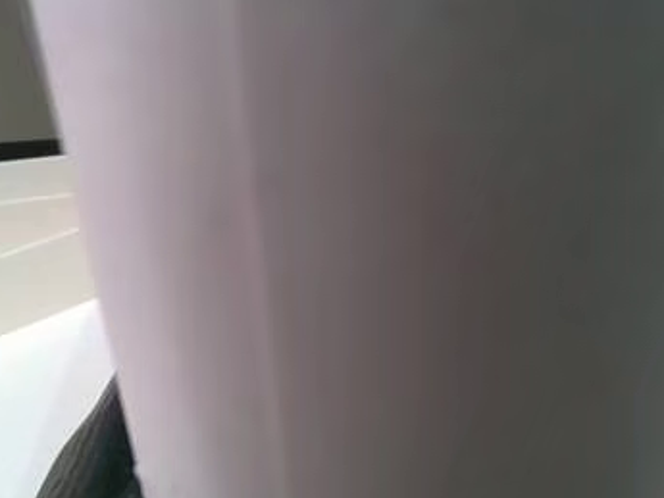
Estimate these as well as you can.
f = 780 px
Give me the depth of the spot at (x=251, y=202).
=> 5 centimetres
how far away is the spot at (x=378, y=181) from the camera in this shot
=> 4 centimetres
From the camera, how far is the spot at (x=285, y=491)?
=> 5 centimetres
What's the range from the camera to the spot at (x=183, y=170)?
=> 5 centimetres
